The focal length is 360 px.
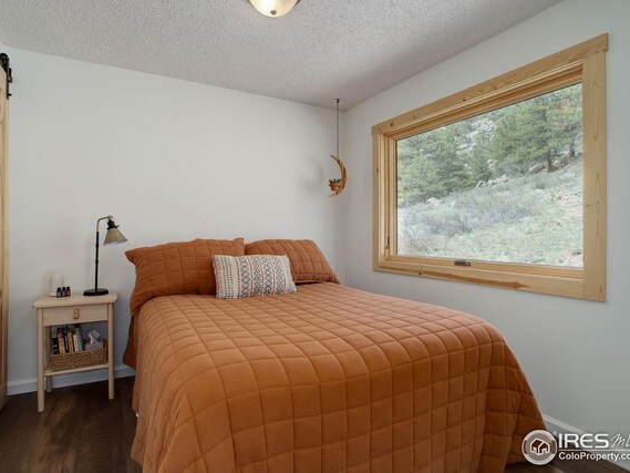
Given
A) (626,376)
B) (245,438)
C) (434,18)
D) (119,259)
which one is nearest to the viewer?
(245,438)

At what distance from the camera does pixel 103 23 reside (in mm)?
2169

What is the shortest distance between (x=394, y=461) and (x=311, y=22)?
2.31m

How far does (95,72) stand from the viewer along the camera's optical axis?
105 inches

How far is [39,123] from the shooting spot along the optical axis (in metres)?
2.49

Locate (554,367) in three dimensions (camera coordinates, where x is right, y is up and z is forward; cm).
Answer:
(134, -73, 206)

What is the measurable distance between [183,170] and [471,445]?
106 inches

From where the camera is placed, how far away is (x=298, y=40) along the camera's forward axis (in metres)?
2.39

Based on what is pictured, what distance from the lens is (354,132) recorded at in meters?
3.70

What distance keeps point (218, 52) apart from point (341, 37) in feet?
2.86

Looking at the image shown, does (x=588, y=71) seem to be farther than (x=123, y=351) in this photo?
No

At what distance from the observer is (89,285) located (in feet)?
8.62

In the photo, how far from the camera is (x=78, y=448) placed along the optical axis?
1788mm

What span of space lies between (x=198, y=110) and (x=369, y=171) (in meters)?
1.65

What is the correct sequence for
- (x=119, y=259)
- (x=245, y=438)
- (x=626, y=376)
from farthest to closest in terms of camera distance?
(x=119, y=259)
(x=626, y=376)
(x=245, y=438)

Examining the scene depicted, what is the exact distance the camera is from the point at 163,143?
2912 mm

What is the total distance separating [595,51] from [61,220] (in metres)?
3.43

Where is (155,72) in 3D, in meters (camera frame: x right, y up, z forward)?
(-1.28, 1.31, 2.84)

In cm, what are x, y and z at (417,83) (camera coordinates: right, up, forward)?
(83, 124, 296)

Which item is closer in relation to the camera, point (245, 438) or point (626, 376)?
point (245, 438)

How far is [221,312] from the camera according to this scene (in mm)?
1849

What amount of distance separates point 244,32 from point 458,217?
6.55ft

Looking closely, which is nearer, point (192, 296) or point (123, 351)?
point (192, 296)
